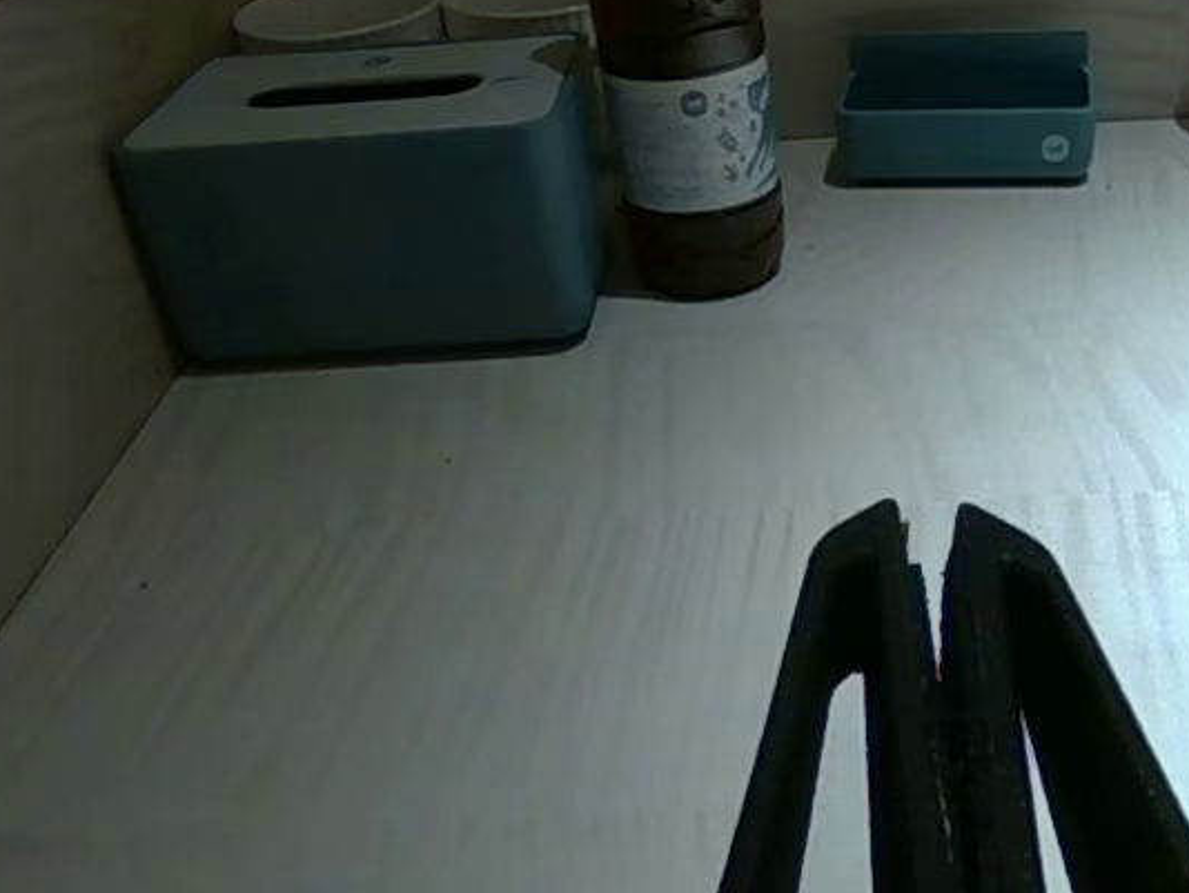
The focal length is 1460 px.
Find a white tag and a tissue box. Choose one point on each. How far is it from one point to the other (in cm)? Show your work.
White tag: at (689, 128), depth: about 54.0 cm
Tissue box: at (352, 183), depth: about 51.4 cm
Offset in the image plane: about 12.1 cm
Depth offset = 54.0 - 51.4 = 2.6 cm
Total distance = sqrt(offset in the image plane^2 + depth offset^2) = sqrt(12.1^2 + 2.6^2) = 12.4 cm
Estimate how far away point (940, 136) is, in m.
0.644
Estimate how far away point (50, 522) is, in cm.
47.1
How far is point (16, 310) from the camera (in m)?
0.455
